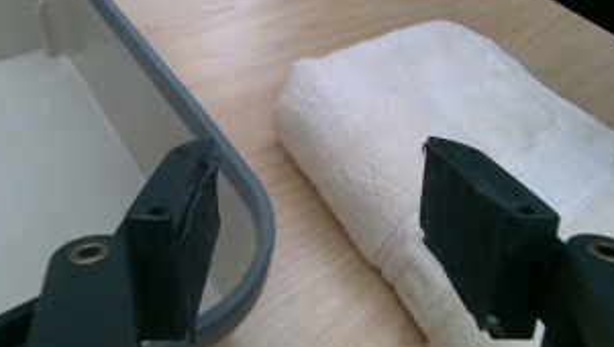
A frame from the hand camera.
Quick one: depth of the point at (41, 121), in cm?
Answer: About 25.5 centimeters
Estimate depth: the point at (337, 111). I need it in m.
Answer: About 0.231 meters
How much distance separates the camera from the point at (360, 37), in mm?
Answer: About 370 millimeters
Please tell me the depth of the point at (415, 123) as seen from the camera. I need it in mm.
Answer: About 235 millimeters
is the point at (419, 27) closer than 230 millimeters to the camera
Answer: No
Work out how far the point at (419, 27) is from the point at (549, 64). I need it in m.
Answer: About 0.161 meters
